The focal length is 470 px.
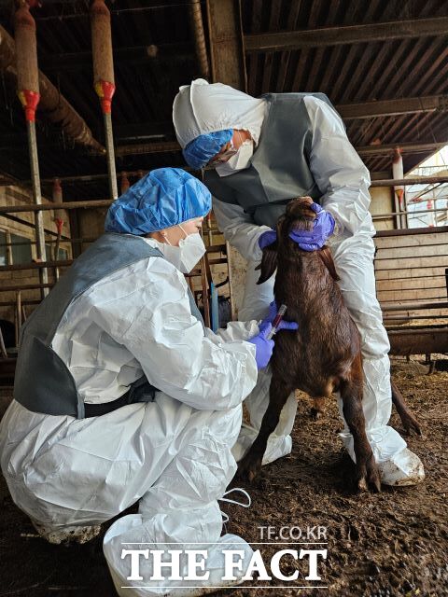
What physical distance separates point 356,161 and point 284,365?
1155mm

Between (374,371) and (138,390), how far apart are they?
128 cm

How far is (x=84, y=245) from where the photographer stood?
51.4ft

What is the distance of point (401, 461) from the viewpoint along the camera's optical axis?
222cm

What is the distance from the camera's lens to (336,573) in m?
1.56

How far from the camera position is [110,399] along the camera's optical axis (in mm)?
1713

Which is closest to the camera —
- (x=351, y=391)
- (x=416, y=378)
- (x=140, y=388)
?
(x=140, y=388)

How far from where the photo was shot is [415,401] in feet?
12.6

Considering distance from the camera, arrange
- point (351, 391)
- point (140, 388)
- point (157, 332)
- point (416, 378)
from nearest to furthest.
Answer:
point (157, 332)
point (140, 388)
point (351, 391)
point (416, 378)

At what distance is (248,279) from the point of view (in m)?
2.89

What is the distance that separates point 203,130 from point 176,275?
3.86ft

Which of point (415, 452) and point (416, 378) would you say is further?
point (416, 378)

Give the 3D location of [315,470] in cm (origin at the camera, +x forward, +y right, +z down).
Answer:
(245, 48, 91)

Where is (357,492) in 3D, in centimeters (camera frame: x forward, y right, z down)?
(212, 61, 88)

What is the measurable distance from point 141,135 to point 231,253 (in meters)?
5.88

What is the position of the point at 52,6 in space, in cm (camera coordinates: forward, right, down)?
(573, -211, -360)

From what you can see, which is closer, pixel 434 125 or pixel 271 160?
pixel 271 160

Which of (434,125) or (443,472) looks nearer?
(443,472)

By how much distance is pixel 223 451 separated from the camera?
173 cm

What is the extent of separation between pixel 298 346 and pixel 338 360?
20 centimetres

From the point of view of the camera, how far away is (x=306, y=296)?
90.9 inches

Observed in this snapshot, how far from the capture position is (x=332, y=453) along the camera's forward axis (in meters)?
2.68

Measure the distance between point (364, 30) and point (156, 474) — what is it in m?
6.81
